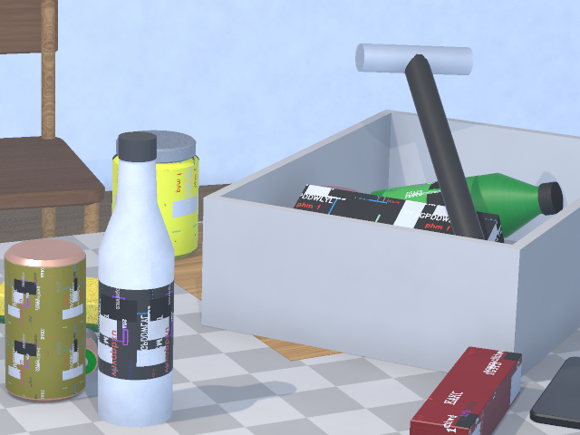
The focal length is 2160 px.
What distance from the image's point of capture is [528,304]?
1839 mm

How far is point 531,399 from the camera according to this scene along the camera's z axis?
1.801 metres

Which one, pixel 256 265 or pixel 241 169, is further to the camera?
pixel 241 169

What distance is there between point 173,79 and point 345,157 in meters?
3.496

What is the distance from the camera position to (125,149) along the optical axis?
167.1 centimetres

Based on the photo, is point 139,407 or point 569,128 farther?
point 569,128

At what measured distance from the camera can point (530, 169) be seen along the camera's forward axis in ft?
7.217

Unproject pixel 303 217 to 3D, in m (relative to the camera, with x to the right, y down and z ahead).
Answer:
(0.011, 0.000, 1.882)

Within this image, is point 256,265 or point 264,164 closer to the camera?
point 256,265

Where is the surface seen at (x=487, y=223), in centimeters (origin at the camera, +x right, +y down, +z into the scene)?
(17.8, 0.5, 194.6)

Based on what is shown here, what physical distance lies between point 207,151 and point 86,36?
461 millimetres

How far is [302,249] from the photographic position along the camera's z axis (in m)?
1.891

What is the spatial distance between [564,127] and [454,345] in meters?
4.245

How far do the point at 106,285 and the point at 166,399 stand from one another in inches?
4.22

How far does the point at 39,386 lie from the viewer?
1.753m

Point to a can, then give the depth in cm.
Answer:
(45, 320), 173.8 cm

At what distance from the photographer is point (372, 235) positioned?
6.090 feet

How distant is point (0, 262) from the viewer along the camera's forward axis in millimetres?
2120

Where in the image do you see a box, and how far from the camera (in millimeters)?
(471,395), 1705 millimeters
